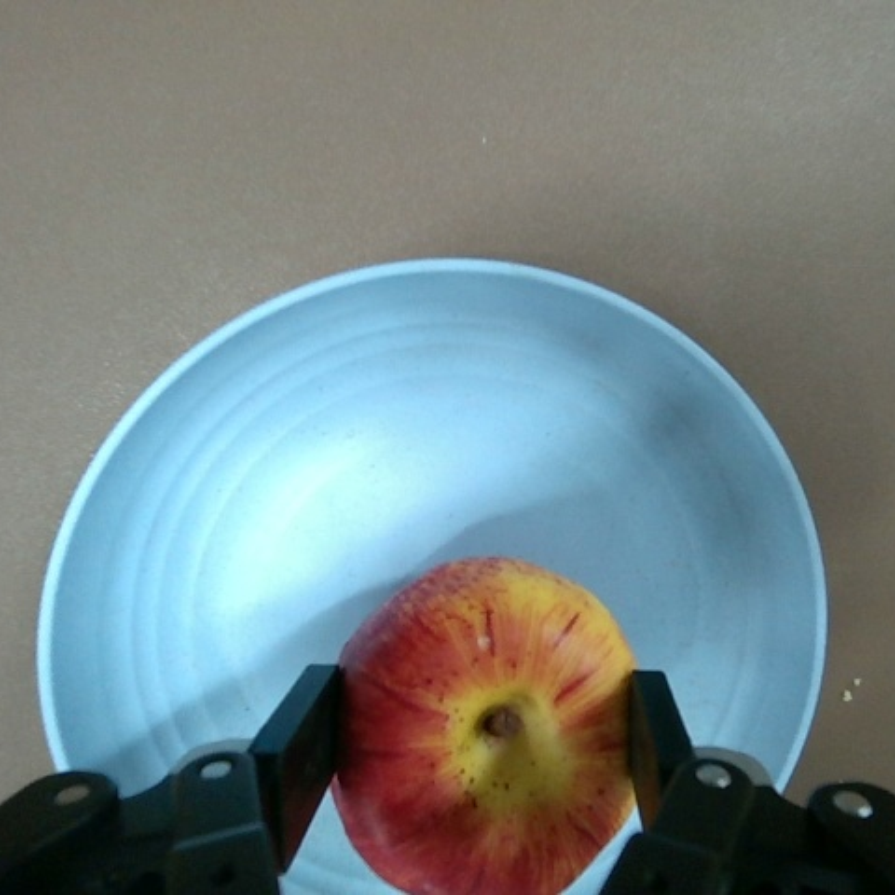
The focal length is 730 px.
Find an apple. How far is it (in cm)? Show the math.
Location: (483, 782)
Edge pixels: (342, 726), (627, 726)
Size in the image = 627 - 342 = 285 px
Physical size ~ 5.5 cm
Depth = focal length * physical size / size in the image = 730 * 5.5 / 285 = 14.1 cm
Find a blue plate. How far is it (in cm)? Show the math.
Location: (394, 420)
Edge pixels: (61, 527), (810, 521)
Size in the image = sqrt((810 - 61)**2 + (527 - 521)**2) = 749 px
Physical size ~ 18.3 cm
Depth = focal length * physical size / size in the image = 730 * 18.3 / 749 = 17.8 cm
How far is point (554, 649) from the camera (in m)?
0.137
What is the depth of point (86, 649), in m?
0.178
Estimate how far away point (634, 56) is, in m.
0.198
